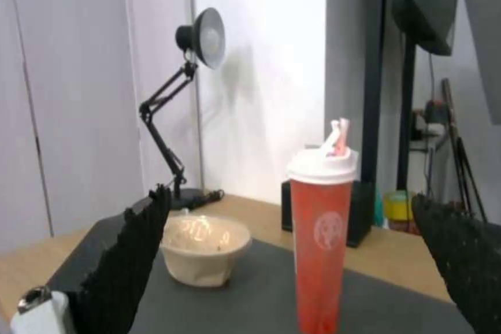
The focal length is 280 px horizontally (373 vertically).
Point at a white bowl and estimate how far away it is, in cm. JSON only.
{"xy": [208, 235], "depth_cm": 58.3}
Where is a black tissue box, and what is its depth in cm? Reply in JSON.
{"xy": [363, 195], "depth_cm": 63.0}
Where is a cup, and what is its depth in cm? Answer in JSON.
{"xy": [322, 178], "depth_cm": 32.5}
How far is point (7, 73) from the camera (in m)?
0.910
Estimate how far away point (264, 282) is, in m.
0.520
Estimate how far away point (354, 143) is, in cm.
94.4
